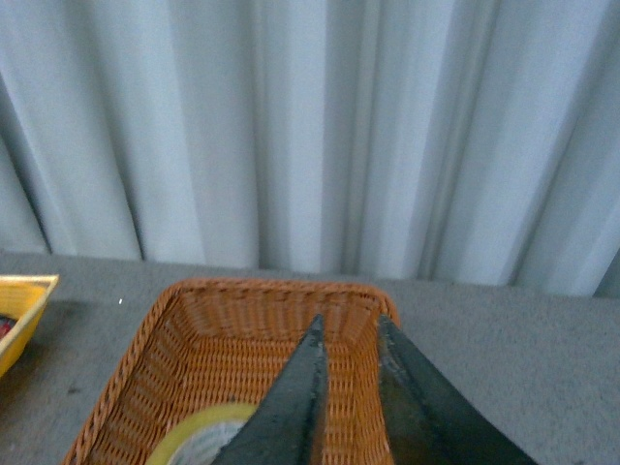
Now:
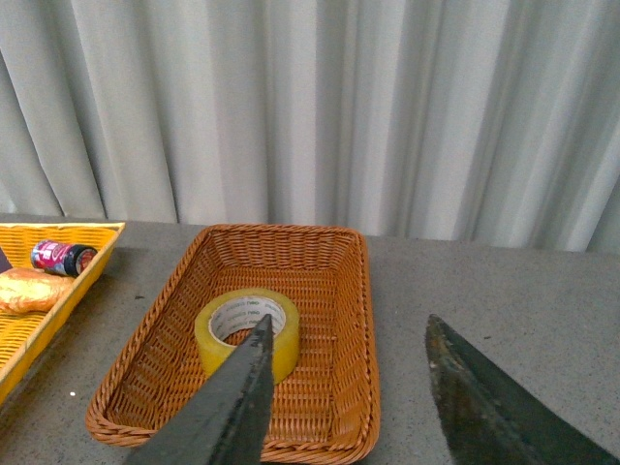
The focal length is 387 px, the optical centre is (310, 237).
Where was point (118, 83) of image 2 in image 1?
[43, 79]
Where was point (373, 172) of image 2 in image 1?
[399, 200]
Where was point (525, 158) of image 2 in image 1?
[606, 184]
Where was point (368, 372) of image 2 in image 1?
out of view
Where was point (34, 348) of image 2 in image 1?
out of view
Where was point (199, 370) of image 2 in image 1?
out of view
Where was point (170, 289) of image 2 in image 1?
[106, 409]
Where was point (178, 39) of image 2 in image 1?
[127, 15]
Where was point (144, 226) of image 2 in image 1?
[98, 265]
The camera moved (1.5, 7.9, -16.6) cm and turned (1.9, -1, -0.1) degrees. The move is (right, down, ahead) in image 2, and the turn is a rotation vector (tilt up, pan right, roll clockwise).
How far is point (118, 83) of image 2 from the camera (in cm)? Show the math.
In image 1: (43, 79)
Lens distortion: small
Corrected for the turn = (43, 79) rotated by (-1.9, 1, 0.1) degrees = (56, 95)
Parallax in x = 56 - 118 = -62 px
Pixels from centre = 56 - 310 = -254 px
Depth = (focal length · move right - pixels from centre · move ahead) / parallax = (387 · 1.5 - (-254) · (-16.6)) / (-62) = (580.5 - 4216.4) / (-62) = -3635.9 / (-62) = 58.6 cm
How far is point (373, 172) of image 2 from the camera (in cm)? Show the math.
In image 1: (399, 200)
Lens distortion: small
Corrected for the turn = (399, 200) rotated by (-1.9, 1, 0.1) degrees = (406, 213)
Parallax in y = 213 - 172 = 41 px
Pixels from centre = 213 - 237 = -24 px
Depth = (focal length · move down - pixels from centre · move ahead) / parallax = (387 · 7.9 - (-24) · (-16.6)) / 41 = (3057.3 - 398.4) / 41 = 2658.9 / 41 = 64.9 cm
